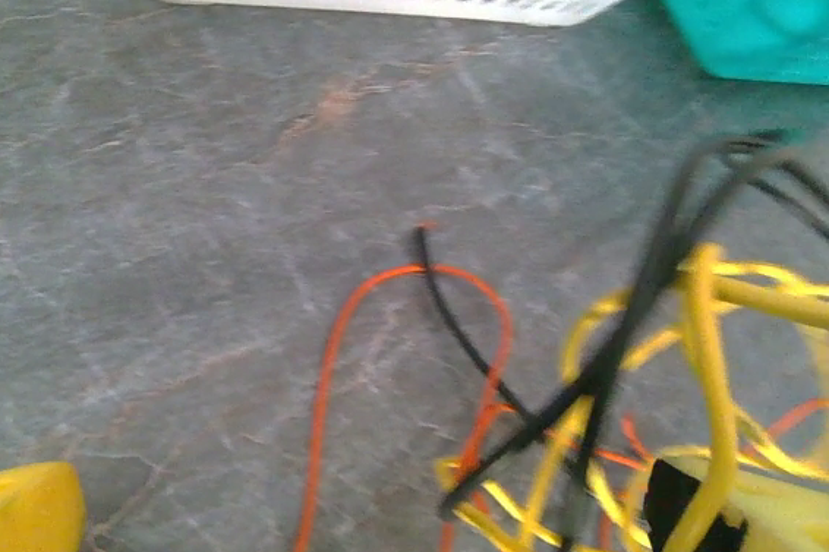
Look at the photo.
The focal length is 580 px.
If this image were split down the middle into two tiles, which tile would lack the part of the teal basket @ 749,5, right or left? left
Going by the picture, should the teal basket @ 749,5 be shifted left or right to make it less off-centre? left
